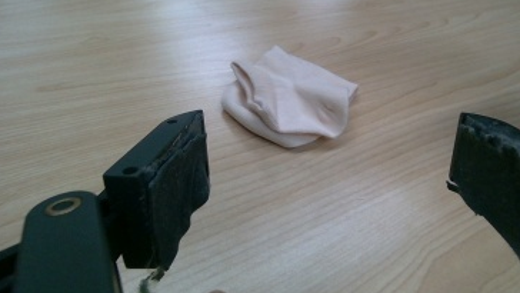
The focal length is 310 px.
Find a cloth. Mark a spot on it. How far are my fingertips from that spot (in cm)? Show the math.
Where the fingertips would meet: at (325, 145), depth ≈ 11.4 cm
Cloth: at (286, 99), depth ≈ 22.2 cm
Ahead = object depth − fingertip depth = 22.2 − 11.4 = 10.8 cm
Right of the fingertips ≈ -1.8 cm
Down from the fingertips ≈ -2.5 cm
Straight-line distance = √(ahead² + right² + down²) = √(10.8² + (-1.8)² + (-2.5)²) = 11.2 cm
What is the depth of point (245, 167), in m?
0.192
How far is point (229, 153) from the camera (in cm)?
19.9
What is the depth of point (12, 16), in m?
0.272
